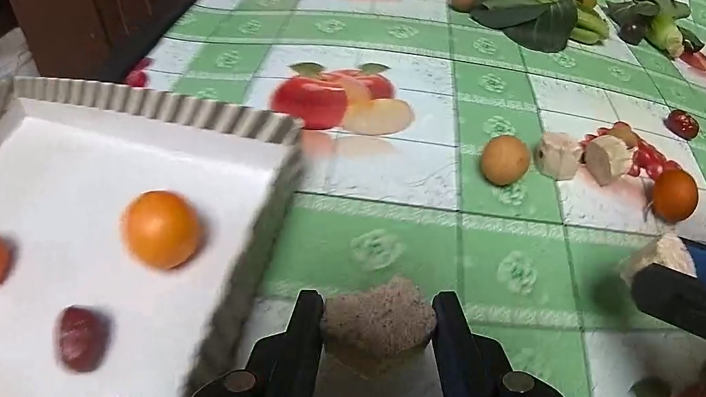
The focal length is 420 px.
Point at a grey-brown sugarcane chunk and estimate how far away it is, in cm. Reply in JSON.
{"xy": [379, 330], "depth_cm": 11.0}
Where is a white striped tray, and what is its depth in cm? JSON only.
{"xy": [245, 299], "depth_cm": 15.6}
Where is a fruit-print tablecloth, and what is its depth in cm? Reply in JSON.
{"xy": [516, 87], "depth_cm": 28.1}
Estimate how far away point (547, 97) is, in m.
0.277
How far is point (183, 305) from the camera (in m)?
0.159
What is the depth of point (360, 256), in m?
0.190
